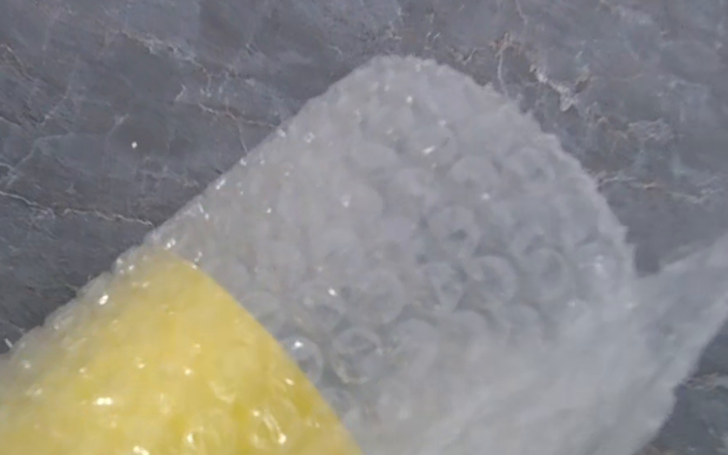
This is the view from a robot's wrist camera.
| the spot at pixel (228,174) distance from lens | 7.7in |
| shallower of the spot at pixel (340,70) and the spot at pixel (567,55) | the spot at pixel (340,70) |
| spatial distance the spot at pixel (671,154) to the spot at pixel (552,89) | 2.2in |
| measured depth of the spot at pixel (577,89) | 10.5in |
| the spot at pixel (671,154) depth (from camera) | 11.0in |
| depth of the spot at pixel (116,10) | 7.8in |
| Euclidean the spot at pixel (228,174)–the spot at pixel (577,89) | 5.8in |
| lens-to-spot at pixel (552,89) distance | 10.3in |
